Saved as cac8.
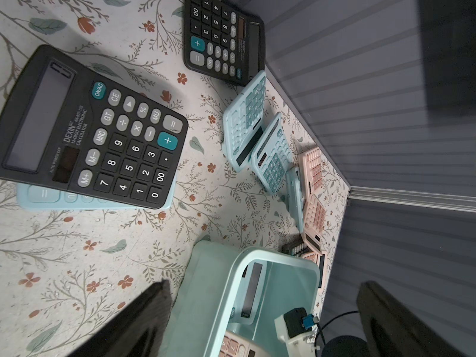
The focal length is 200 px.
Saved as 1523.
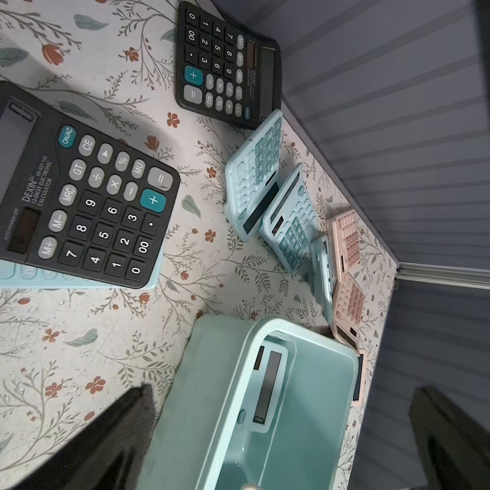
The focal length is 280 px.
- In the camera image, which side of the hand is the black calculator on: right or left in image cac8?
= left
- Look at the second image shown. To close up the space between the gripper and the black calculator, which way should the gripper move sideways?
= left
